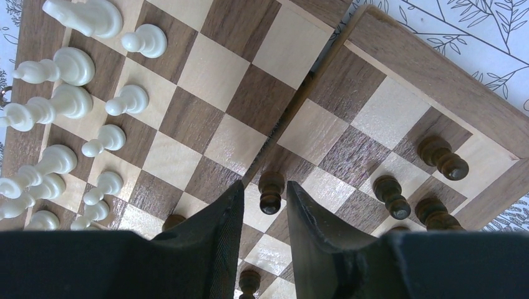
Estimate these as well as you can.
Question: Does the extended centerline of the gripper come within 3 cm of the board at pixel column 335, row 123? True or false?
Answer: false

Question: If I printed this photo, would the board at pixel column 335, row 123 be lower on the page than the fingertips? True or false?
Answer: false

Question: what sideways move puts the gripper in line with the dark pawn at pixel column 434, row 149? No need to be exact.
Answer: right: 9 cm

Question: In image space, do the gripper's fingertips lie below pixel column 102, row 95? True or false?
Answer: true

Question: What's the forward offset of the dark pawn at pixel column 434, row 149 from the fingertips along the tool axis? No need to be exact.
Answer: 1 cm

